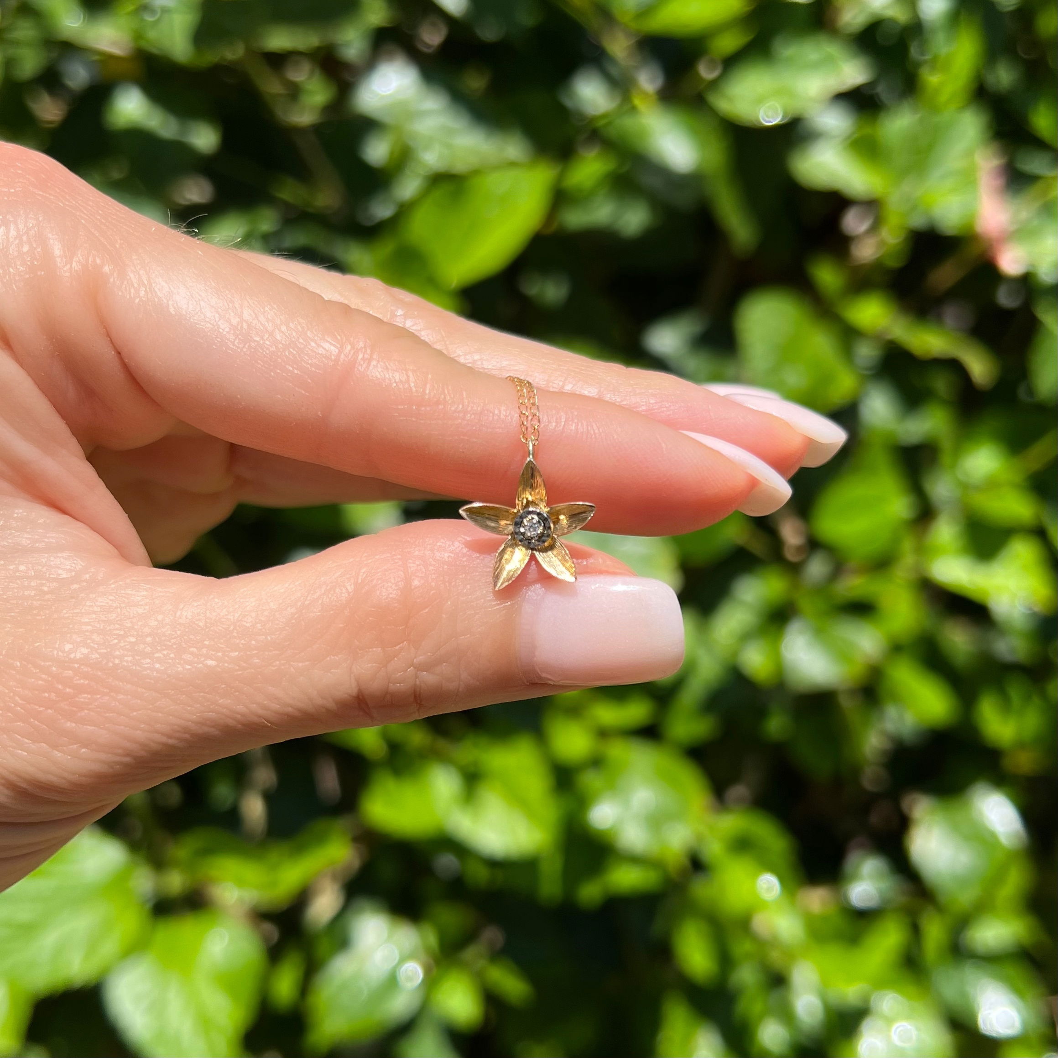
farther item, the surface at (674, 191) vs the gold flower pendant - the surface at (674, 191)
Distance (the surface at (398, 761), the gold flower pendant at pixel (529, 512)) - 60mm
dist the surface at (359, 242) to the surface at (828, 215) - 76mm
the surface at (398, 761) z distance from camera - 196mm
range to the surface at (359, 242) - 190mm
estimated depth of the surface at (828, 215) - 216mm
